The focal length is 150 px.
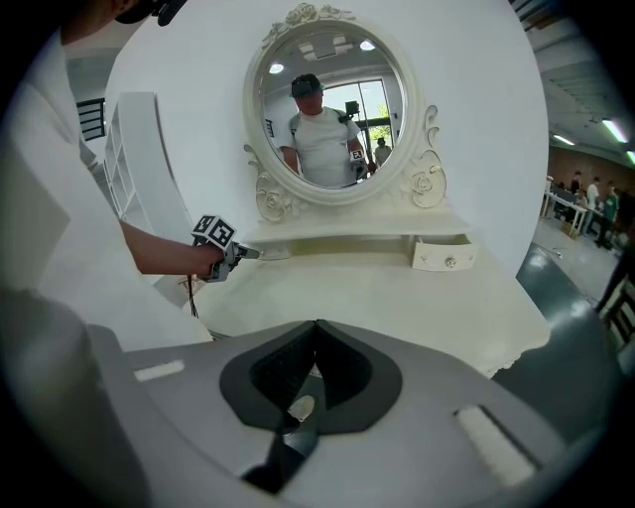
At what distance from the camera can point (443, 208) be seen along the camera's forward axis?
1.288 ft

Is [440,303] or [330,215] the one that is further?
[330,215]

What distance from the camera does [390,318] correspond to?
267 mm

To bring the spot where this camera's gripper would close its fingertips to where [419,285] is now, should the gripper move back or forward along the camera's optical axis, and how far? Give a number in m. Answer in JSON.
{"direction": "forward", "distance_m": 0.207}

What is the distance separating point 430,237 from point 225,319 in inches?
22.81

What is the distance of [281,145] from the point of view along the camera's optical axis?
17.90 inches

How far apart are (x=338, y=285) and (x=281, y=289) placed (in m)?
0.160

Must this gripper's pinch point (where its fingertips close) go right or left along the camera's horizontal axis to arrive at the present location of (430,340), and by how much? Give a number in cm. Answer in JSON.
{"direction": "right", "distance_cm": 20.6}

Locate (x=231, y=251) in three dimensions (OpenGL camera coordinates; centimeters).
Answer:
(-22.0, 0.0, -35.0)

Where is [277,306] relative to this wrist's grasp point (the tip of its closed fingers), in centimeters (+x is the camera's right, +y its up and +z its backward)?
(-9.5, -8.4, -25.1)

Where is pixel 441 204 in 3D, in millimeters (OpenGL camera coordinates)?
(392, 149, -388)

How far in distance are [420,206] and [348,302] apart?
0.377 meters

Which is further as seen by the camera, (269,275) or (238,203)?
(238,203)

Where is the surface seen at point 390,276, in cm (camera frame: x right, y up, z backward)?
(18.6, -6.4, -36.2)

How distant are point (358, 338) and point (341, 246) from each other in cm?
45.9

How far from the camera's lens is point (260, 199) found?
555 mm

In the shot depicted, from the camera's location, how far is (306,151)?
17.81 inches

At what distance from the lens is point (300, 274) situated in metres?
0.446

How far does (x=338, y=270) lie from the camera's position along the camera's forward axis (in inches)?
16.85

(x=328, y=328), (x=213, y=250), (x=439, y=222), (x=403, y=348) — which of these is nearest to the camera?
(x=403, y=348)

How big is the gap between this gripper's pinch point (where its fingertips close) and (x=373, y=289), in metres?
0.275

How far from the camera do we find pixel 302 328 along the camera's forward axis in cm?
9.4

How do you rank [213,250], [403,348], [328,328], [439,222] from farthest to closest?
[439,222], [213,250], [328,328], [403,348]

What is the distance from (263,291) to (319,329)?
14.25 inches

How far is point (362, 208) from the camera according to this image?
47.7 cm

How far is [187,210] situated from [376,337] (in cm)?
121.9
